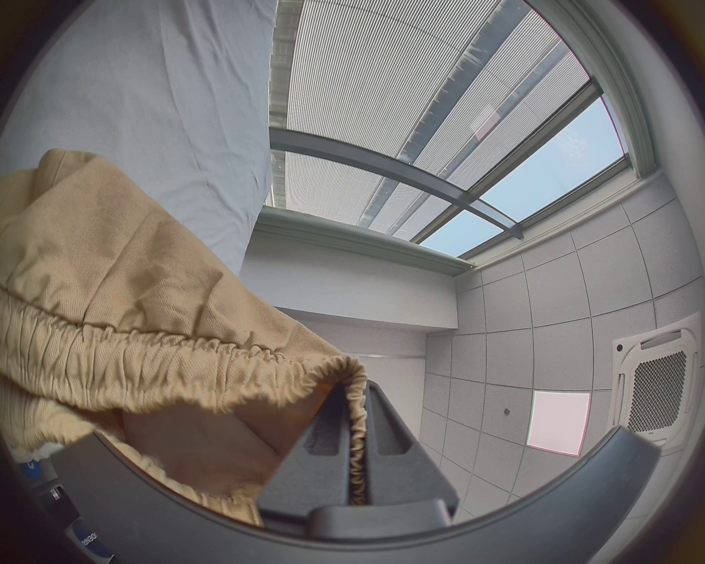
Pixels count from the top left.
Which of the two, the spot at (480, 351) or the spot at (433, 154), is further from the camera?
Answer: the spot at (480, 351)
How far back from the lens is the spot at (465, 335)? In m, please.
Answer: approximately 2.36 meters
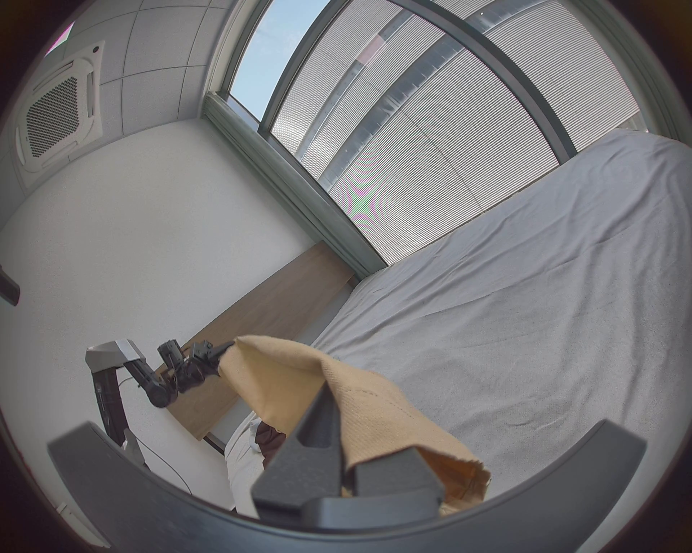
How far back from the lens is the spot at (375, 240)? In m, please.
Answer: approximately 1.43 meters
